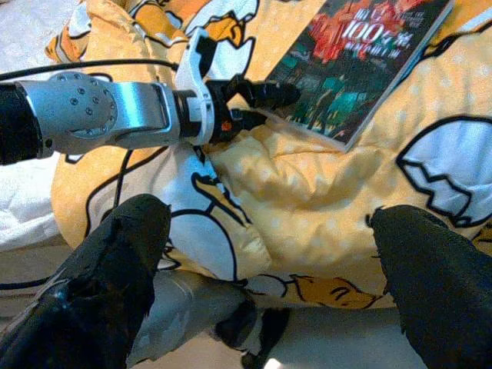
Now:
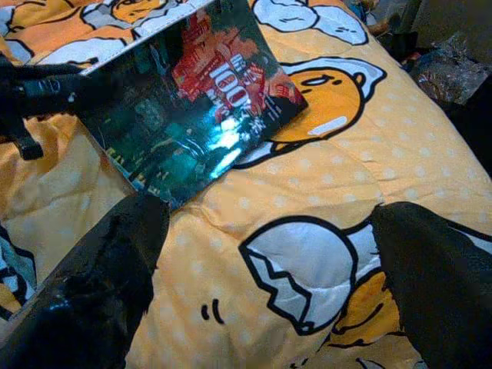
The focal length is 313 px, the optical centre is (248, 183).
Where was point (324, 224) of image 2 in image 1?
[480, 120]
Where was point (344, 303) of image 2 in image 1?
out of view
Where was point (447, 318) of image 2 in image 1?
on the gripper
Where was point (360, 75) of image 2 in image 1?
out of view
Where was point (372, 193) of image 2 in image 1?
out of view
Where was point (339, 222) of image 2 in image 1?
out of view
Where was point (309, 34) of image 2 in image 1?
out of view
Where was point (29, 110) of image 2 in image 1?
moved
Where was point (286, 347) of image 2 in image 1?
hidden
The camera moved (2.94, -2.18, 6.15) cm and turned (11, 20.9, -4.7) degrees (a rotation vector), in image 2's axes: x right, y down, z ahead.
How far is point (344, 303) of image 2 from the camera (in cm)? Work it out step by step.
Same point in image 1: out of view, so can't triangulate
Depth by eye ≈ 27.7 cm
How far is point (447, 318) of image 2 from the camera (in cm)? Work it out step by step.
Same point in image 1: it moves with the camera, so can't triangulate
Depth by eye ≈ 6.8 cm
